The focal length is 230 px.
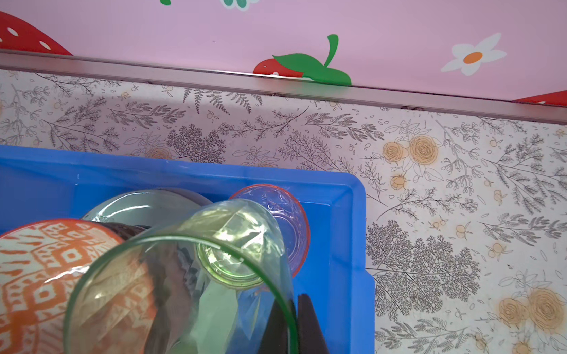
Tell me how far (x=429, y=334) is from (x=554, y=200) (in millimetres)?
232

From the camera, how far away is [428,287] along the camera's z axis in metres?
0.27

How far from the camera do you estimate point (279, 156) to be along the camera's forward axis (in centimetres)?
31.1

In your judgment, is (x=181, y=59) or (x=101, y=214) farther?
(x=181, y=59)

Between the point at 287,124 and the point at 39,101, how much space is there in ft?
1.18

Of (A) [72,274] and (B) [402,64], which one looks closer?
(A) [72,274]

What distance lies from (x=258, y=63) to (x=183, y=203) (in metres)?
0.21

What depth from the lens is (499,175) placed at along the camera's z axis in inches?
11.45

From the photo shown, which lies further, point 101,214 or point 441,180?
point 441,180

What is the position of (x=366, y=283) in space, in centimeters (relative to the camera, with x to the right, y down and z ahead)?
(6.7, 8.0, 18.2)

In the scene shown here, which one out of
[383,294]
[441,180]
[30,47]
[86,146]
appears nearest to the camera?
[383,294]

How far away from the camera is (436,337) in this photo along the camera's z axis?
0.26 meters

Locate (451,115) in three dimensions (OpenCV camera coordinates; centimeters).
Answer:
(23.6, -8.0, 31.2)

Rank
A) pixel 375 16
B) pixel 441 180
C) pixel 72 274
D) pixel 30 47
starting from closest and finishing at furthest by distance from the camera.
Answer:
1. pixel 72 274
2. pixel 375 16
3. pixel 441 180
4. pixel 30 47

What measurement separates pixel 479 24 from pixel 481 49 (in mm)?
38

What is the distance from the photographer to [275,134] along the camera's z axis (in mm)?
317

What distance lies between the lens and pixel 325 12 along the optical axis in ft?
0.81

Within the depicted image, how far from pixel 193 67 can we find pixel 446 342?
47.8 cm

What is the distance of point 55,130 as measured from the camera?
0.33m

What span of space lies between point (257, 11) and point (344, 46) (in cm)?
11.0

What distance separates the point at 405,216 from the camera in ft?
0.94

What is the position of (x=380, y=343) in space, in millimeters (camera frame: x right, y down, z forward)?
(112, 179, 257)

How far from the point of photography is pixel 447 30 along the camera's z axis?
0.24m
